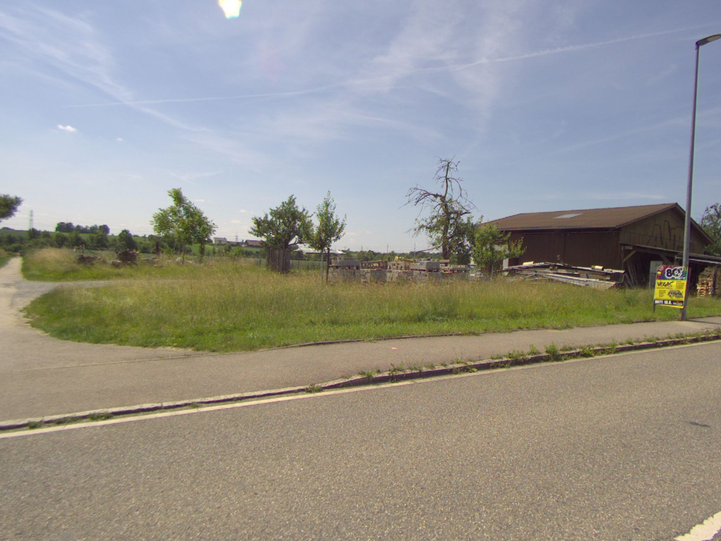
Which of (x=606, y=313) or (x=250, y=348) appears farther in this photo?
(x=606, y=313)

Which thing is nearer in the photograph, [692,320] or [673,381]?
[673,381]

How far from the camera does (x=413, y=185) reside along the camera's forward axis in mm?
26797

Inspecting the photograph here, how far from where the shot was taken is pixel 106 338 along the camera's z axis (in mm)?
7598

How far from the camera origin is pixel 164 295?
11.5 meters

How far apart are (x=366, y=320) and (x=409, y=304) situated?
4.66 ft

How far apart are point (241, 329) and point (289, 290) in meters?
3.95

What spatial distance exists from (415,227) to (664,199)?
2310cm

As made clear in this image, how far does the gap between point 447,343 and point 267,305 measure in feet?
12.0

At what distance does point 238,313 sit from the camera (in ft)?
29.2

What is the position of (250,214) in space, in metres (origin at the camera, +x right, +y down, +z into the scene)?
(-7.52, -3.67, 30.75)

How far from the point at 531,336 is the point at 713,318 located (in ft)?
28.3

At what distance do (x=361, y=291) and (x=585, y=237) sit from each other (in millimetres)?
28275

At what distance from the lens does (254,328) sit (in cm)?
809

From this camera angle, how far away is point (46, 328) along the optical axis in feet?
29.3

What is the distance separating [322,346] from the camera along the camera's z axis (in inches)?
277

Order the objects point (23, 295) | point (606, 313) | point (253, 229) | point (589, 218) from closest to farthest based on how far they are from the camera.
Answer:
point (606, 313) → point (23, 295) → point (253, 229) → point (589, 218)

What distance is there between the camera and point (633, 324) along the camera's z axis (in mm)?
11252

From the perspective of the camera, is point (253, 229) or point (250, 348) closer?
point (250, 348)

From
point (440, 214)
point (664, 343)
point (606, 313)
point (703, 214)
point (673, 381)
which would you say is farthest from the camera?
point (703, 214)

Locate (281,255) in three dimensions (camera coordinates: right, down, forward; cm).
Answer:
(-505, -91, 2856)

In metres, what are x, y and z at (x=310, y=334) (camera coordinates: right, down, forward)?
(-0.85, 1.05, 7.68)

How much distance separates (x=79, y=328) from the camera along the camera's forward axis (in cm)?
821
